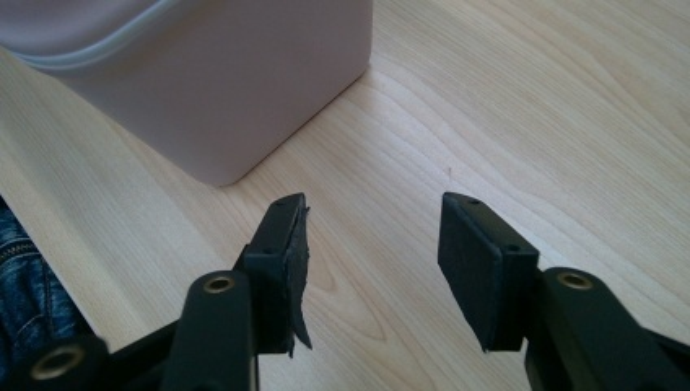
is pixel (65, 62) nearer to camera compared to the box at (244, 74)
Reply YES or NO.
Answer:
YES.
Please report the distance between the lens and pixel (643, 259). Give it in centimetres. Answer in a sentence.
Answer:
In this image, the depth of pixel (643, 259) is roughly 19.8 cm.
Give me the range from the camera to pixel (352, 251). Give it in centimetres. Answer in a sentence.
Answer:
Pixel (352, 251) is at a depth of 21.0 cm.
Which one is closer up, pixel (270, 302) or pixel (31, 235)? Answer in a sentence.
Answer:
Between pixel (270, 302) and pixel (31, 235), the lens is nearest to pixel (270, 302).
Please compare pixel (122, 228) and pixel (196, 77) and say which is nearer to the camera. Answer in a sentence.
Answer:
Of pixel (122, 228) and pixel (196, 77), the lower depth value goes to pixel (196, 77).
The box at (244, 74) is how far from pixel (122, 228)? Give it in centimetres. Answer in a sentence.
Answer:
The segment joining pixel (122, 228) and the box at (244, 74) has a length of 13.8 cm.
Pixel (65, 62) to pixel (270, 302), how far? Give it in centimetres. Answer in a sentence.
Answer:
Measured in 3D, the distance from pixel (65, 62) to pixel (270, 302) is 9.9 cm.
